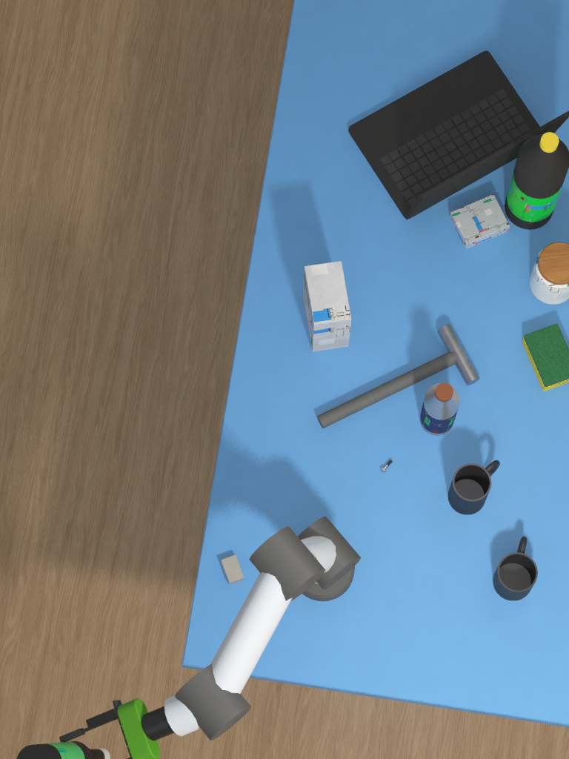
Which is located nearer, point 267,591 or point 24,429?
point 267,591

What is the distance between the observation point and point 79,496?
4503 millimetres

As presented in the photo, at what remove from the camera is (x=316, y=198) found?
402.1 centimetres

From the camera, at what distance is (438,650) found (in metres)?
3.797

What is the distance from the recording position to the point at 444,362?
3.911m

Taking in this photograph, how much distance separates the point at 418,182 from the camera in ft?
13.181

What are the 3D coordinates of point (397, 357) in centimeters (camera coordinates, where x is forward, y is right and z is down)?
(393.9, 19.8, -3.8)

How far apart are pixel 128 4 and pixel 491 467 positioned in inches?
60.91

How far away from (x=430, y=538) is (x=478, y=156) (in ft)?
2.312

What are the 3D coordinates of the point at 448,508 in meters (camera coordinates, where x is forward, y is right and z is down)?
(3.865, 0.283, 0.223)

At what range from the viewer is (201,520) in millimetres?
4491

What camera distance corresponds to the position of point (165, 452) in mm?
4530

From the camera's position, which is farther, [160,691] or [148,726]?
[160,691]

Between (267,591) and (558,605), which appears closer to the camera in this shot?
(267,591)

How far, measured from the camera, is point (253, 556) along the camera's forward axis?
3508mm

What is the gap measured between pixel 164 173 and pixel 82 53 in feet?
1.069

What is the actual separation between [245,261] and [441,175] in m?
0.730
